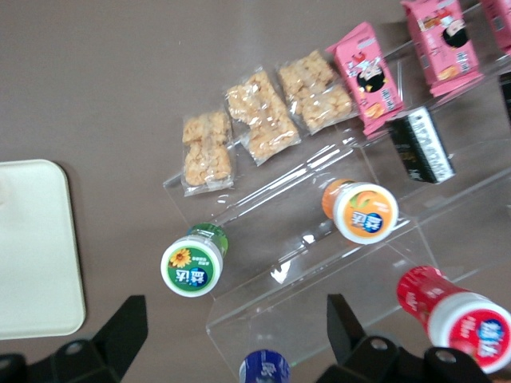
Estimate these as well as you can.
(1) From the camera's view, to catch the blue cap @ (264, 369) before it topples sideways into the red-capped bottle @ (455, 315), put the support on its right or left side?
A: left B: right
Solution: B
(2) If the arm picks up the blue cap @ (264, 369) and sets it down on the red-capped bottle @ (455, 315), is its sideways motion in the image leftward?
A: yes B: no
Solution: B
